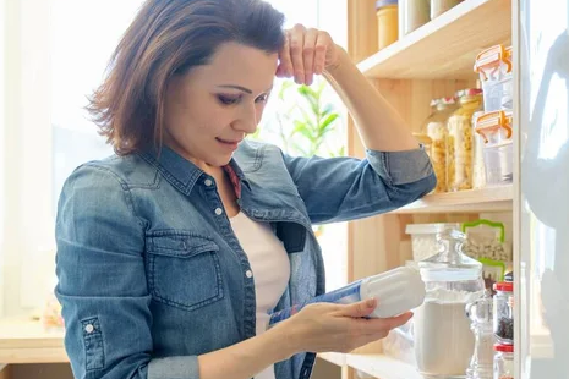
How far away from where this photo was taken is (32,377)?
2322 mm

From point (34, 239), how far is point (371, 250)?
1174 mm

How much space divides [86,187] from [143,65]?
0.57 feet

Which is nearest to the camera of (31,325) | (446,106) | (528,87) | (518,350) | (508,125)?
(528,87)

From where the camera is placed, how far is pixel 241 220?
3.89 feet

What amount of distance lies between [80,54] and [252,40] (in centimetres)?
155

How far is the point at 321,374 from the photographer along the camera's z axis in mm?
2475

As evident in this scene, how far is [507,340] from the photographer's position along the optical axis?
121 cm

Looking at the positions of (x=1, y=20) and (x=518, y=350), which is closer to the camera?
(x=518, y=350)

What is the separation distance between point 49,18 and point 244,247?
1.58m

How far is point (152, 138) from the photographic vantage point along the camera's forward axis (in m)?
1.13

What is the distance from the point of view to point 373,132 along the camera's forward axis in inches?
51.1

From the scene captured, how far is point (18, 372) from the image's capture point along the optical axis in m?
2.32

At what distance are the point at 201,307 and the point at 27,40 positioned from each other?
1652 mm

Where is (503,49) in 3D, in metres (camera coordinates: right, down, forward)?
(0.32, -0.20, 1.23)

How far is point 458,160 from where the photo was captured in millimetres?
1392

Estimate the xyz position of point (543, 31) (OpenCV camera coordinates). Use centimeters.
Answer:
(23, -14, 76)

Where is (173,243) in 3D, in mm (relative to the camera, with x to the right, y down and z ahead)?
(-140, 69, 1061)

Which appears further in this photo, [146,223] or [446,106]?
[446,106]

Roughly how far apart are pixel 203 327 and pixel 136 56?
362mm

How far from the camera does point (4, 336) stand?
1.94 m

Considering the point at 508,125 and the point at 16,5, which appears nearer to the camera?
the point at 508,125

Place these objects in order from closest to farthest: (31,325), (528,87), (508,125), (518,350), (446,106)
(528,87) < (518,350) < (508,125) < (446,106) < (31,325)
